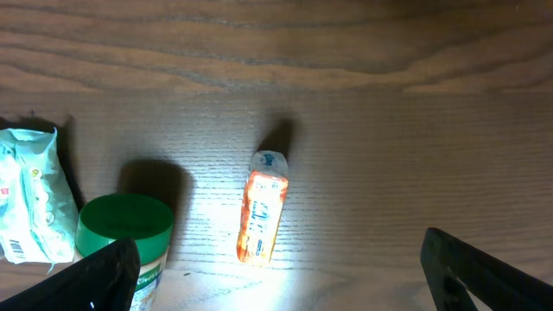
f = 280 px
Q1. Can you see if the green lid at <117, 216> is left of the fingertips? (yes/no)
A1. yes

Q2. my fingertips and the green packet at <39, 215>, less than 10 centimetres apart? (yes/no)
A2. no

